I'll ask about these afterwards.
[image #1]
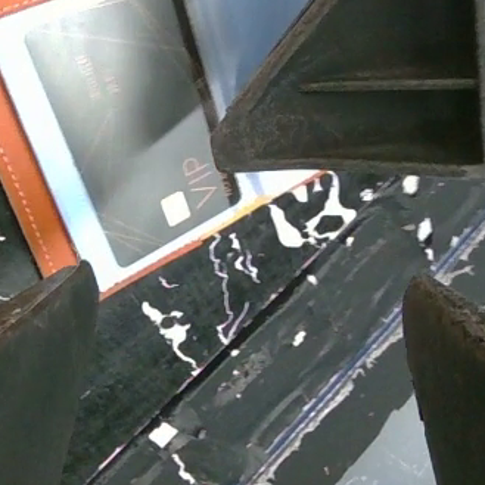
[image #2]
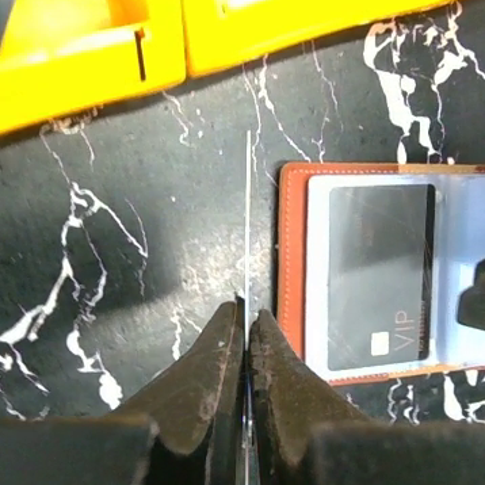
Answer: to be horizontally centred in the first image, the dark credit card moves right.
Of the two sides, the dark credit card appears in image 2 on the right.
